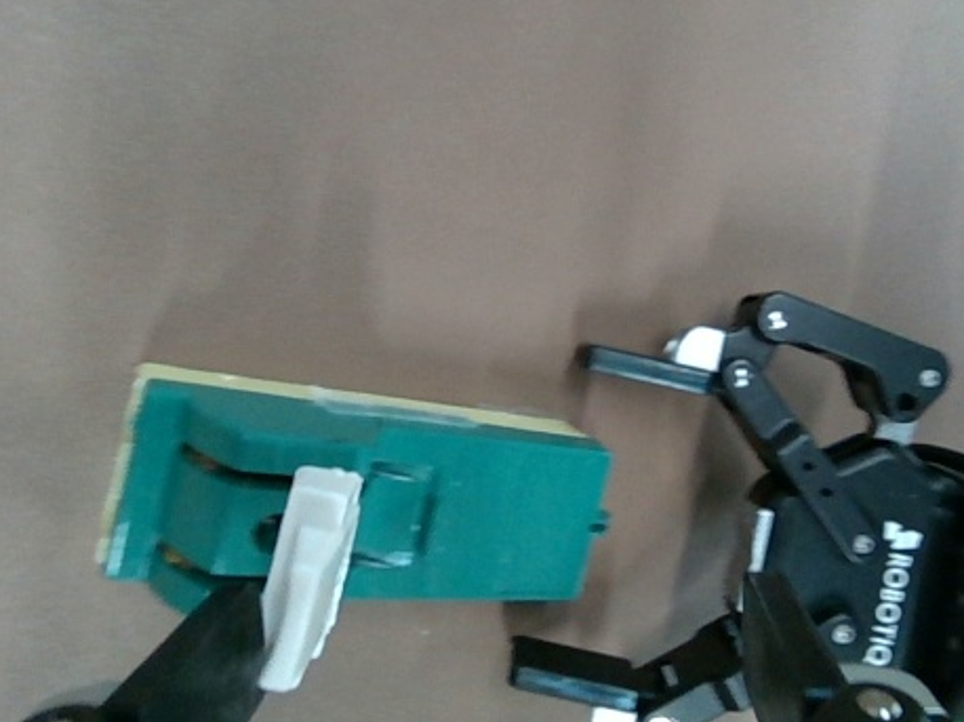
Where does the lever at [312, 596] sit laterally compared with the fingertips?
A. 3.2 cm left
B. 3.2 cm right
A.
